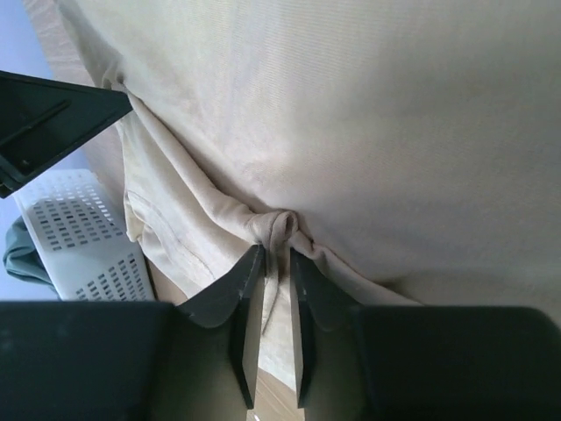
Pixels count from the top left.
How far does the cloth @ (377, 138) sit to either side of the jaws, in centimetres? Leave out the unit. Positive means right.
2.9
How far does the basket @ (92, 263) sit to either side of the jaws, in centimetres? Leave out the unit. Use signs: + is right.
-21.7
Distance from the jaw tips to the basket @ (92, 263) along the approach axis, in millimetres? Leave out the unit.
122
